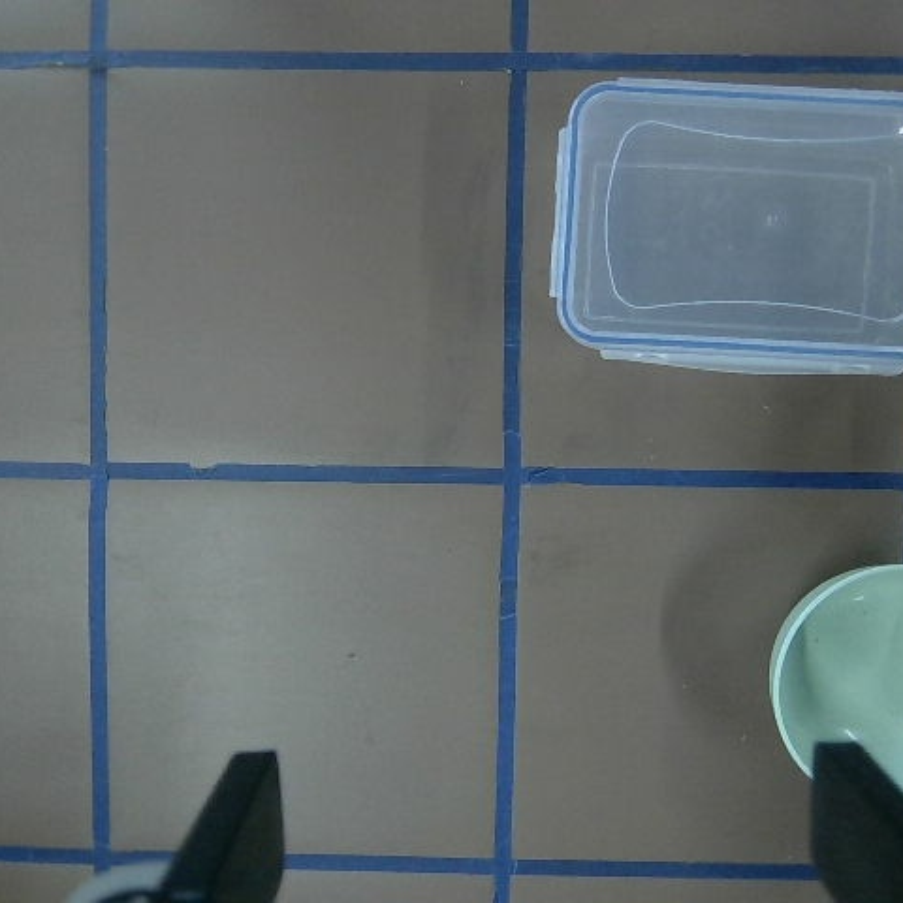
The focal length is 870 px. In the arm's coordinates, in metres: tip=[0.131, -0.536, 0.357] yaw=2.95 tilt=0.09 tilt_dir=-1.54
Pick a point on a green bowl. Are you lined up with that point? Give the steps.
Green bowl: at (896, 659)
Going straight down, the gripper lands at: (511, 546)
Offset right in the image ≈ 0.227 m
Offset up in the image ≈ -0.070 m
Image right, in the arm's axes = (cos(yaw), sin(yaw)) = (cos(2.95), sin(2.95)) = (-0.982, 0.190)
Image up, in the arm's axes = (-sin(yaw), cos(yaw)) = (-0.190, -0.982)
Move = offset right × image right + offset up × image up = 0.227 × (-0.982, 0.190) + (-0.070) × (-0.190, -0.982) = (-0.210, 0.112) m
Target = tip + move = (0.131, -0.536) + (-0.210, 0.112) = (-0.079, -0.424) m
Distance to move = √((-0.210)² + 0.112²) = 0.238 m
Lined up (within 0.02 m)? 0.238 ≥ 0.02, so no
